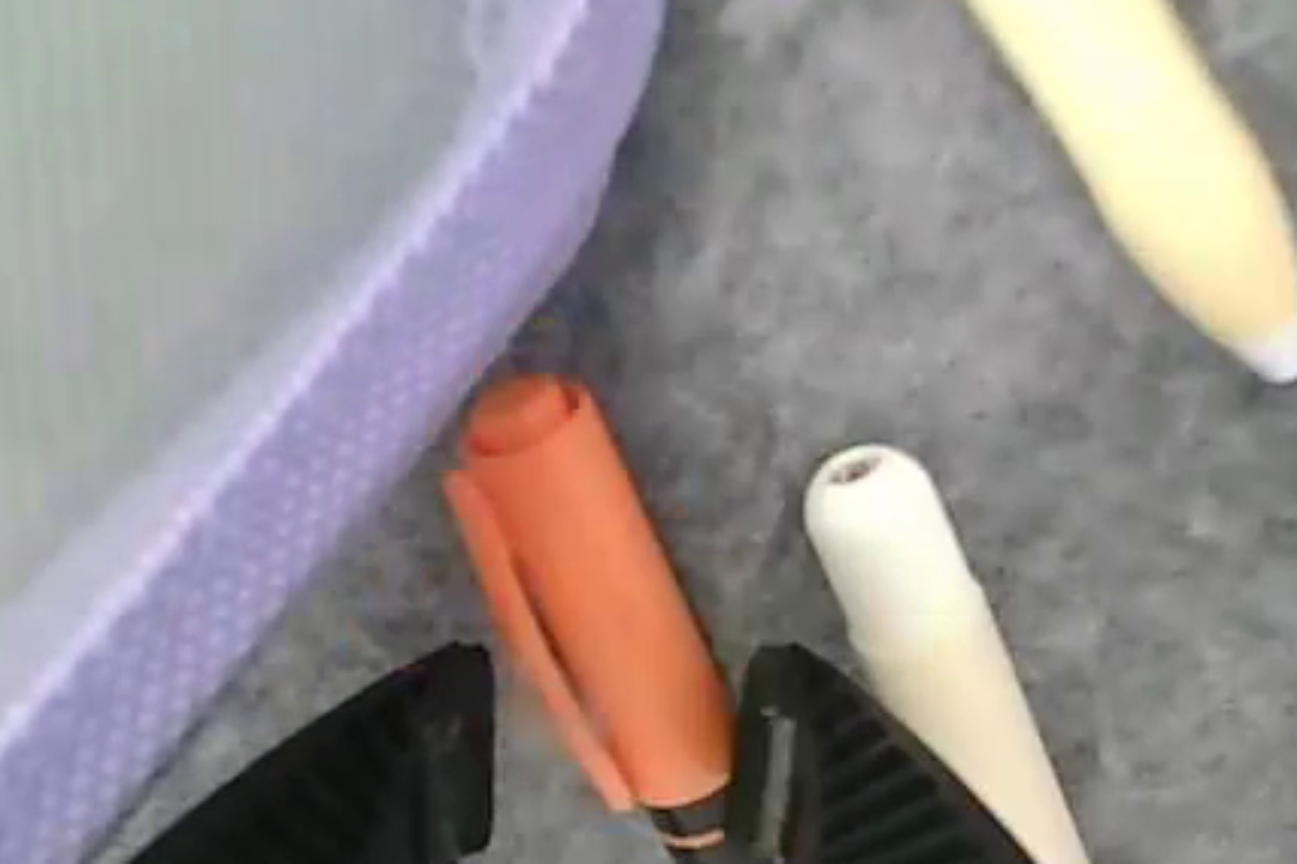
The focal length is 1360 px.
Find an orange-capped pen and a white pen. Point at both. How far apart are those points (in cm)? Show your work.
Orange-capped pen: pixel (586, 595), depth ≈ 12.0 cm
White pen: pixel (946, 650), depth ≈ 12.1 cm
Offset in the image plane ≈ 3.2 cm
Depth offset = 12.1 - 12.0 = 0.1 cm
Total distance = sqrt(offset in the image plane^2 + depth offset^2) = sqrt(3.2^2 + 0.1^2) = 3.2 cm
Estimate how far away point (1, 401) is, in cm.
11.8
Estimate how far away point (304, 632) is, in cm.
13.0
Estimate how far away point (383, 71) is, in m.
0.104
